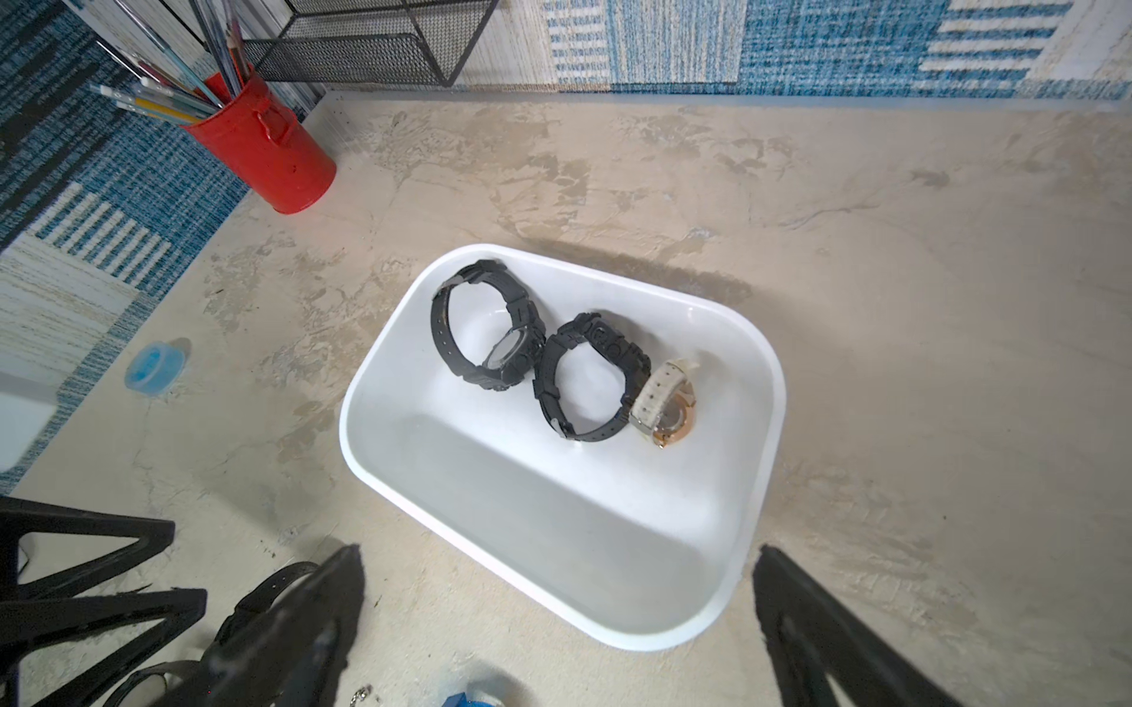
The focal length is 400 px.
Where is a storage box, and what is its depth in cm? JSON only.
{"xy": [775, 397], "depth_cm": 19.1}
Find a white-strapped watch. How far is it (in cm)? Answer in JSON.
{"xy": [664, 397], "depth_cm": 21.5}
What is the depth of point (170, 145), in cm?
52.4
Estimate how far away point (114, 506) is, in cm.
36.6
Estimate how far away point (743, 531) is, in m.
0.173
